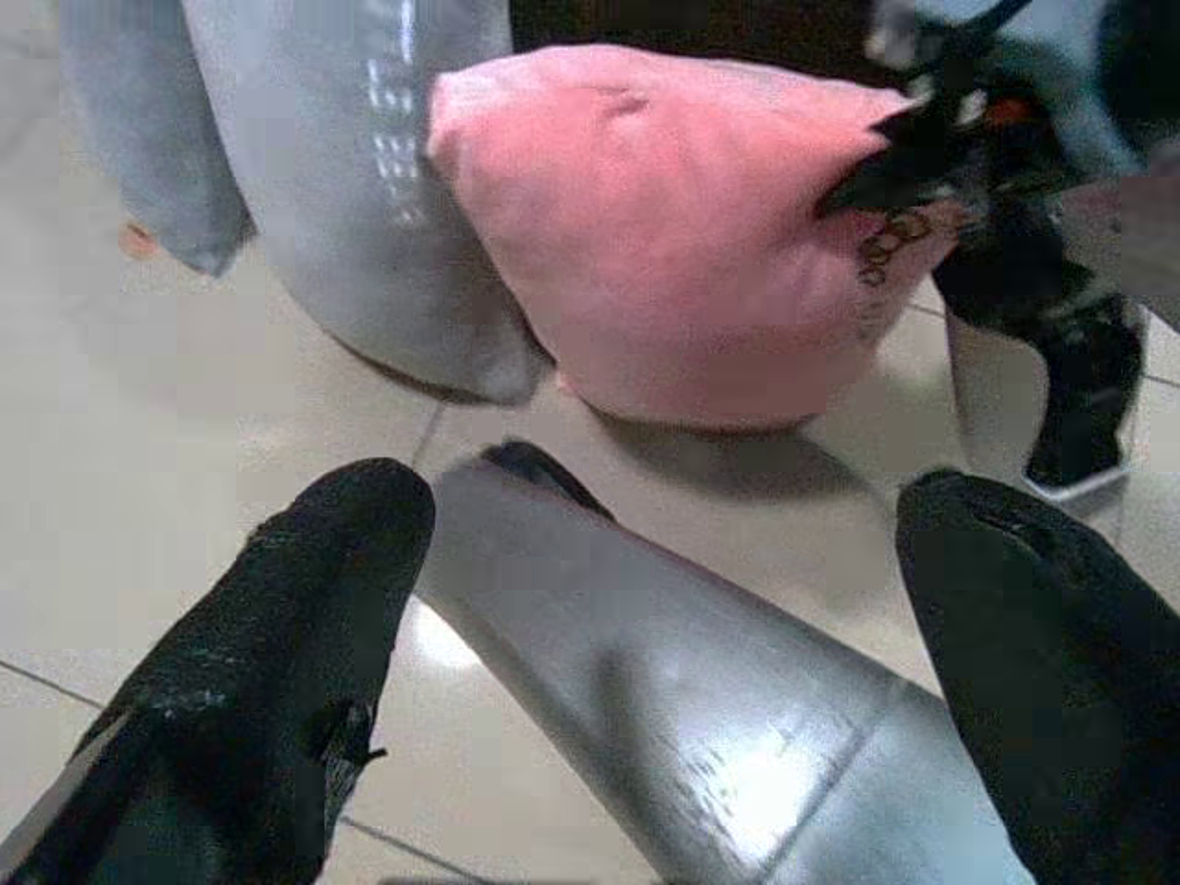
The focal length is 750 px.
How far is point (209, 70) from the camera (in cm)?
44.0
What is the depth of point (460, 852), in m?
0.567
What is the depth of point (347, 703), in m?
0.074
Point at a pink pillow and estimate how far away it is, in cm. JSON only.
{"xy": [637, 188], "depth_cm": 38.9}
